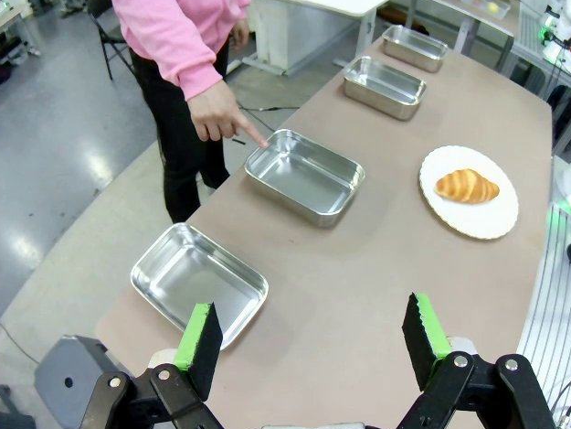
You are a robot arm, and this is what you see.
the surface at (68, 381) camera range - 0.770 m
the surface at (13, 142) vs the surface at (523, 91) closest - the surface at (523, 91)
the surface at (177, 19) depth from viewpoint - 0.510 m
distance camera to the surface at (74, 323) - 1.344 m
which nearer the surface at (386, 97) vs the surface at (281, 417) - the surface at (281, 417)
distance between the surface at (386, 97) and the surface at (68, 381) - 1.179 m
